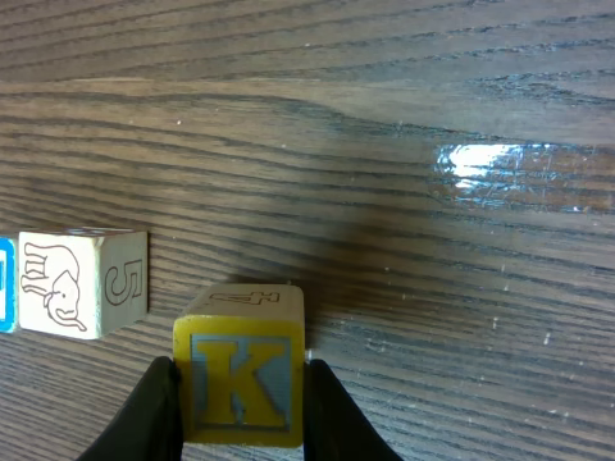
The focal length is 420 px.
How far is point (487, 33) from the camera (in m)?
0.111
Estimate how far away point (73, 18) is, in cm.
15.2
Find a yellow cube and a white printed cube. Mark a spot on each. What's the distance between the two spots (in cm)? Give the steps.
Yellow cube: at (240, 327), depth ≈ 8.3 cm
White printed cube: at (83, 264), depth ≈ 12.0 cm
Offset across the image ≈ 4.7 cm
Depth offset = 12.0 − 8.3 = 3.7 cm
Distance = √(offset across the image² + depth offset²) = √(4.7² + 3.7²) = 6.0 cm
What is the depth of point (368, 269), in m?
0.124
